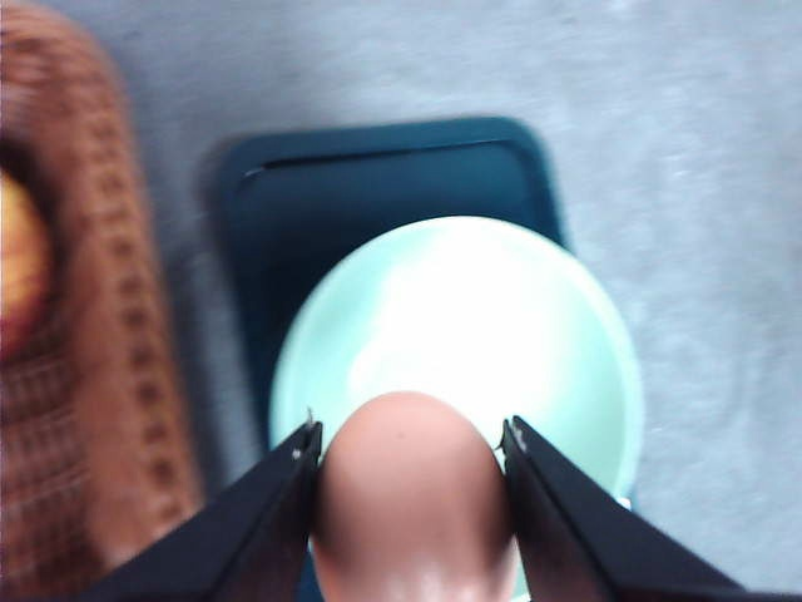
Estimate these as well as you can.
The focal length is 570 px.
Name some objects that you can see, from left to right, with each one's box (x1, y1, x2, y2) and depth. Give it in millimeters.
brown wicker basket: [0, 3, 200, 599]; 193 mm
red yellow fruit: [0, 172, 53, 360]; 170 mm
dark blue tray: [216, 118, 564, 438]; 252 mm
light green bowl: [269, 217, 643, 497]; 252 mm

